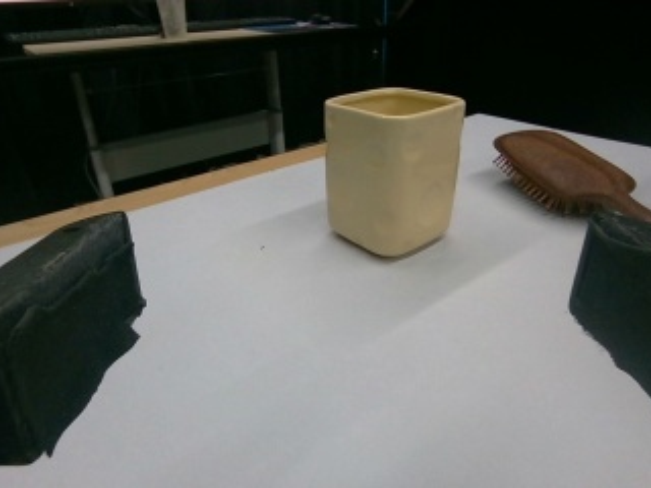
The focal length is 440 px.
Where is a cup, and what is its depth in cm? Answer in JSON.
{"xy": [393, 127], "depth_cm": 28.4}
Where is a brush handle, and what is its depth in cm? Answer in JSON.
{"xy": [617, 202], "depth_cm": 35.5}
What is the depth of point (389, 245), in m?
0.327
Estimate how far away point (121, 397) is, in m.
0.229
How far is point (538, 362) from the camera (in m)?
0.246
